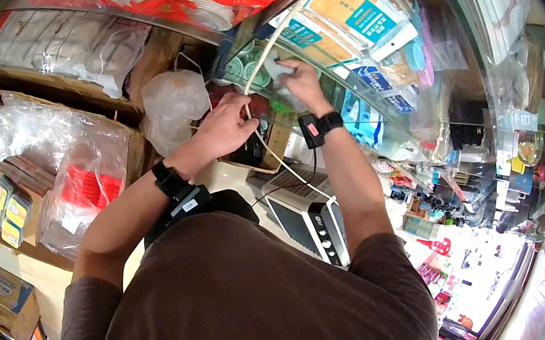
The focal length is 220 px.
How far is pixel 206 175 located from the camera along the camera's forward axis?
1.542 m

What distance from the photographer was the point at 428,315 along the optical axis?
0.172 metres

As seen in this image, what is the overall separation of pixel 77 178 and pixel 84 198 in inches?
2.22

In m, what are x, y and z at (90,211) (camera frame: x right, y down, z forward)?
(-0.422, 0.096, 0.387)

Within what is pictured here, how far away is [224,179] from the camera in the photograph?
1.546 m

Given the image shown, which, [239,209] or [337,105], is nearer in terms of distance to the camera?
[337,105]

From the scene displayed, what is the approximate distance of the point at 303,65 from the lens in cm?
45.3

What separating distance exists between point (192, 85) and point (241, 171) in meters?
1.072

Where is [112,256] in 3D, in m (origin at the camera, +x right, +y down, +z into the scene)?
(-0.220, 0.121, 0.234)

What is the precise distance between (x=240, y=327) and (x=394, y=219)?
1.624 meters

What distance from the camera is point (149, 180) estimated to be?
295mm

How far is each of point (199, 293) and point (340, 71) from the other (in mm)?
407

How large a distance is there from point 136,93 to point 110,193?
0.808 ft

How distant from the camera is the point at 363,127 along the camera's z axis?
622 mm

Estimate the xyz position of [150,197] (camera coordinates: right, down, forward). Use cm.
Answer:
(-17.4, 3.9, 28.5)

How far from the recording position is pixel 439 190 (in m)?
1.072

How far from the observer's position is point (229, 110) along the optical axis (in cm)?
35.9

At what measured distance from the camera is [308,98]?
0.461 m

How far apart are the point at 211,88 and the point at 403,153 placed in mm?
768
